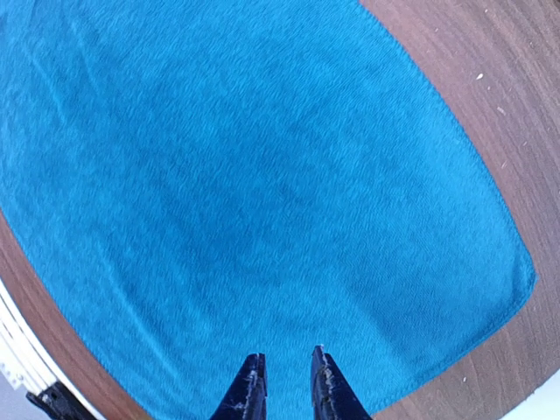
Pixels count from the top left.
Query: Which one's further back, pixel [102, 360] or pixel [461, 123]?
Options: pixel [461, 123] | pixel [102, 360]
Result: pixel [102, 360]
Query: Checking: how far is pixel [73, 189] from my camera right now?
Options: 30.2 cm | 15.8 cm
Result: 15.8 cm
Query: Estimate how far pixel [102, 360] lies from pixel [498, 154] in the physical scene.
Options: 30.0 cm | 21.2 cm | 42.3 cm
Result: 30.0 cm
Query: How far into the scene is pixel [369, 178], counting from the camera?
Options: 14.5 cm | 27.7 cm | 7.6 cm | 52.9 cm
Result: 14.5 cm
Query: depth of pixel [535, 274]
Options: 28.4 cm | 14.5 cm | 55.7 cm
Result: 14.5 cm
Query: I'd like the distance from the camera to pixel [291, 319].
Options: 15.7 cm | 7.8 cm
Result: 15.7 cm
